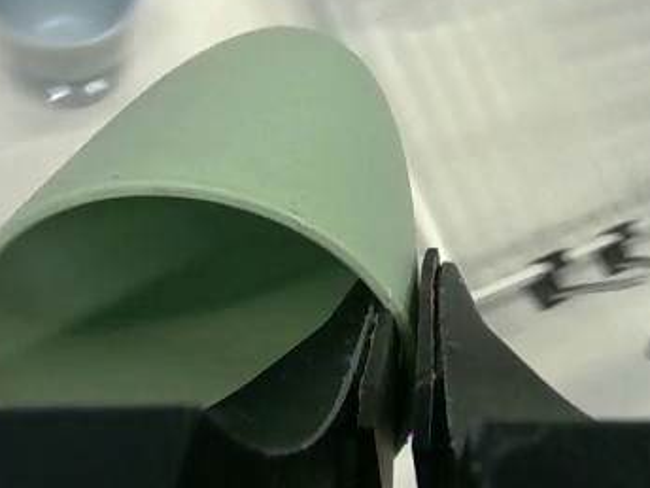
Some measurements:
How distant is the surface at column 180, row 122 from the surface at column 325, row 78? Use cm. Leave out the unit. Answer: 4.2
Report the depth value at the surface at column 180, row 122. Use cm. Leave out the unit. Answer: 13.1
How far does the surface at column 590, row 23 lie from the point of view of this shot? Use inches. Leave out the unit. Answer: 23.5
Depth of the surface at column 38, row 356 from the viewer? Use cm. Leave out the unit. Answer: 15.1
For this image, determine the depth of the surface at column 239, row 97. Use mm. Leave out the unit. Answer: 141
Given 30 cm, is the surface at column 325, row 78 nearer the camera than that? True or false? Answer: True
